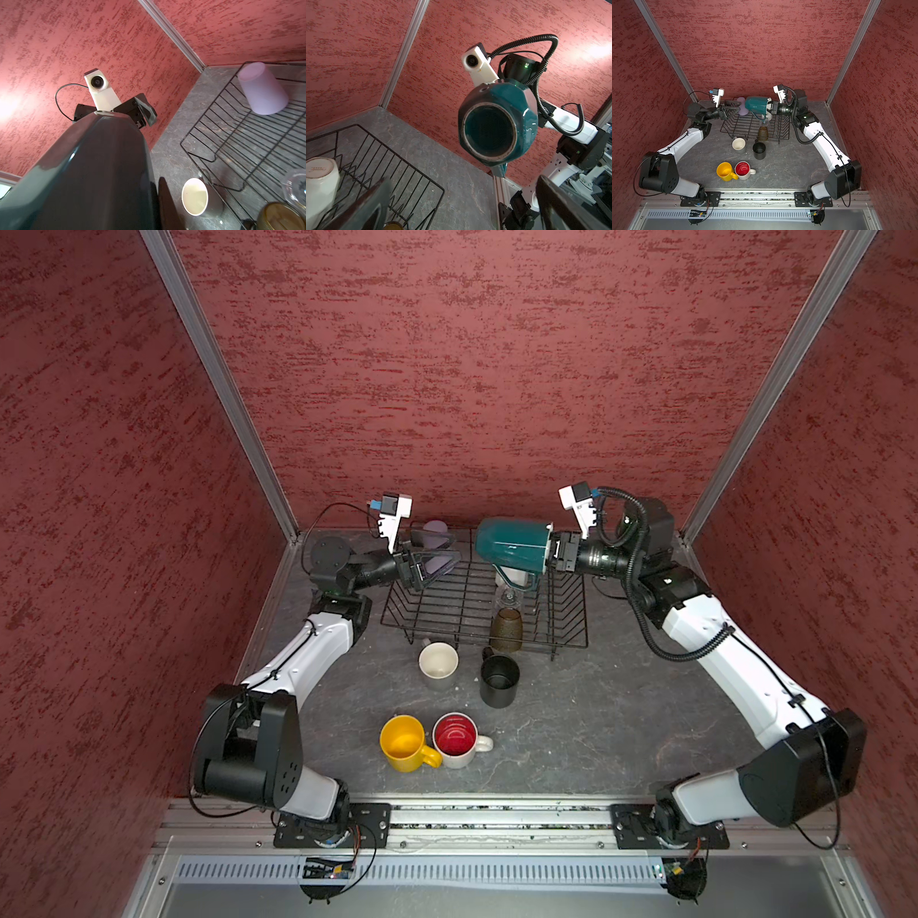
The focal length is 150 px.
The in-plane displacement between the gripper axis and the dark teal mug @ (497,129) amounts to 3.0 cm right and 1.3 cm up.
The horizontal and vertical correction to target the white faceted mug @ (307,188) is 26.8 cm left and 15.4 cm down.
